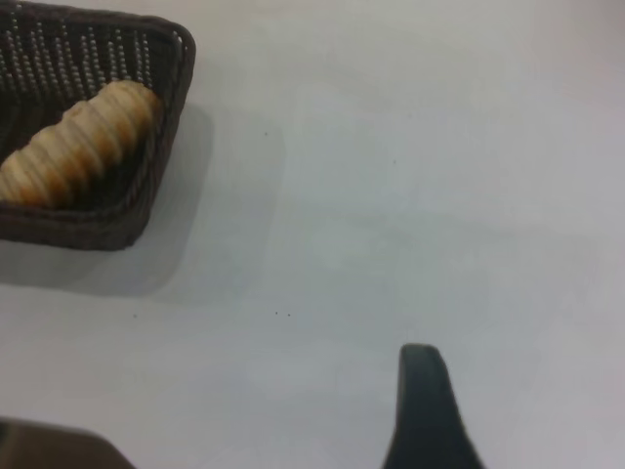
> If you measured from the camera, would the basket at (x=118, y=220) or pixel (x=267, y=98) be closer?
In the comparison between the basket at (x=118, y=220) and pixel (x=267, y=98), the closer to the camera is the basket at (x=118, y=220).
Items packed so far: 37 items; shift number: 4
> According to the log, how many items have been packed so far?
37 items have been packed so far.
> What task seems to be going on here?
Possibly moving bread into or out of a container
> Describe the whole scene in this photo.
A dark woven basket holding a ridged, golden-brown item that looks like bread sits at the upper left of a plain, pale surface. Dark parts that look like gripper fingers reach in from the bottom edge, and the rest of the surface is mostly empty.
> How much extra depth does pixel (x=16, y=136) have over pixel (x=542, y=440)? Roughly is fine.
Seen from the camera, pixel (x=16, y=136) lies further off than pixel (x=542, y=440) by about 4in.
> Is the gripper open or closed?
The gripper looks open.
